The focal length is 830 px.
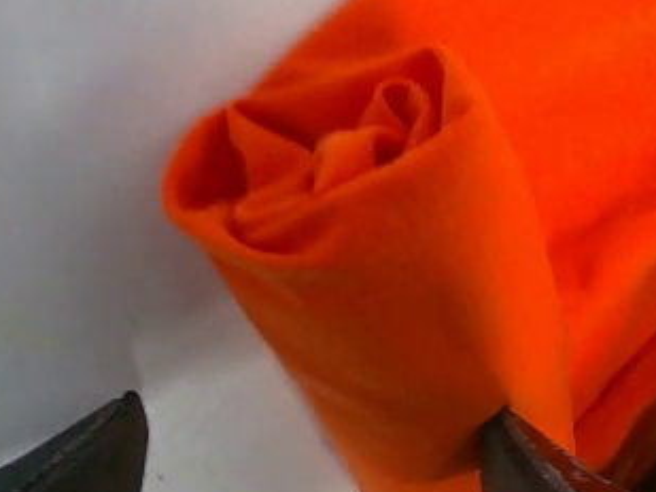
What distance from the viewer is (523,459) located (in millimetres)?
116

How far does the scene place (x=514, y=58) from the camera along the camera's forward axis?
0.553ft

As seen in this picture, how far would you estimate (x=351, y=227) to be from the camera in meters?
0.123

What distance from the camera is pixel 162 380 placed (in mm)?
156

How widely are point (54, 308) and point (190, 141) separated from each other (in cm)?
3.7

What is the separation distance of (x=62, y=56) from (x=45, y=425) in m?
0.064

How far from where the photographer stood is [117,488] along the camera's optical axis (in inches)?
5.10

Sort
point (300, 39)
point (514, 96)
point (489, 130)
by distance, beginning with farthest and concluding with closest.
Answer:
point (514, 96) → point (300, 39) → point (489, 130)

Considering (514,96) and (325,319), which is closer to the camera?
(325,319)

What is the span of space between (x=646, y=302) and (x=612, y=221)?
3.3cm

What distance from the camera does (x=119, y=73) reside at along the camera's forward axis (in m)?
0.134

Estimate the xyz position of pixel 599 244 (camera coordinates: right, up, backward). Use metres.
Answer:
(0.064, 0.000, -0.196)

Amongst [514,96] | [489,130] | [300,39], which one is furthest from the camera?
[514,96]

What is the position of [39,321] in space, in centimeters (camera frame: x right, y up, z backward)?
(-4.9, -1.3, -14.0)

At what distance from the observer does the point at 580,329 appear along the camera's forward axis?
20.3 centimetres

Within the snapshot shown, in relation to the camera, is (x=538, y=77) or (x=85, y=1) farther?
(x=538, y=77)

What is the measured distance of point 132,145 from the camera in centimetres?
13.8

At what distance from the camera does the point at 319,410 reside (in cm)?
14.9

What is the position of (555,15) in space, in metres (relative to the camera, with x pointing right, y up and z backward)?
(0.045, 0.046, -0.170)

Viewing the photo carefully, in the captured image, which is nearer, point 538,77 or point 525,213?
point 525,213

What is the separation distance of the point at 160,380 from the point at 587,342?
0.362 feet

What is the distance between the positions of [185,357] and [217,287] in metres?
0.015

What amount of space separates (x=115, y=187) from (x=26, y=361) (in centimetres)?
3.4
